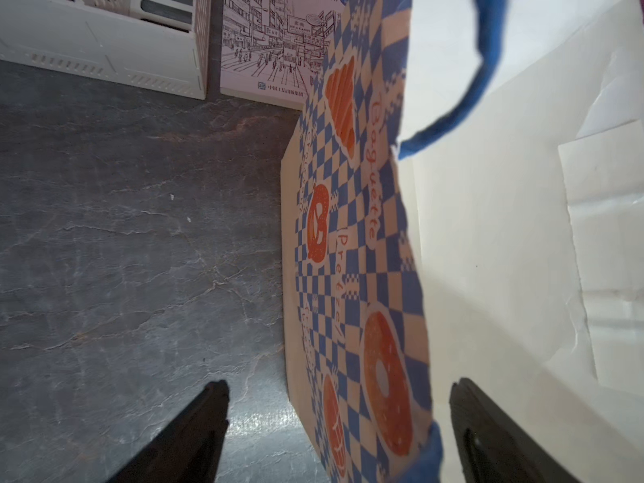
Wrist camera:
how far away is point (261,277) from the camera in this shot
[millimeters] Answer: Maybe 325 mm.
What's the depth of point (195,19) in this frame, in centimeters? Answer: Close to 26.3 cm.
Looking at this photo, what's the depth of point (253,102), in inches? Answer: Depth: 13.7 in.
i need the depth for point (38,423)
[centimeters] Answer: Roughly 25.9 cm from the viewpoint.
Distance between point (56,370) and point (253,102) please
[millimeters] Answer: My estimate is 329 mm.
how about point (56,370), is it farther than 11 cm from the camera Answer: yes
